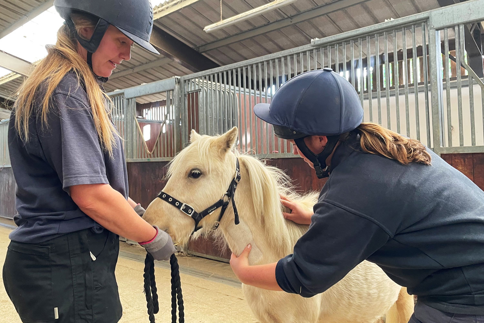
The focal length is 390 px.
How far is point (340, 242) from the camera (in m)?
0.99
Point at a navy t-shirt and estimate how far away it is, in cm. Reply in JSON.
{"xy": [60, 164], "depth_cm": 104.4}
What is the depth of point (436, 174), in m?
1.05
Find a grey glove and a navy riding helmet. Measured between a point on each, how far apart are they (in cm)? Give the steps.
Grey glove: pixel (159, 245), depth ~ 119.2 cm
Navy riding helmet: pixel (313, 112), depth ~ 112.5 cm
Difference across the image ~ 61.5 cm
Depth difference = 119.2 - 112.5 = 6.7 cm
Total distance = sqrt(difference across the image**2 + depth difference**2) = sqrt(61.5**2 + 6.7**2) = 61.9 cm
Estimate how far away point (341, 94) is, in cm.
114.7
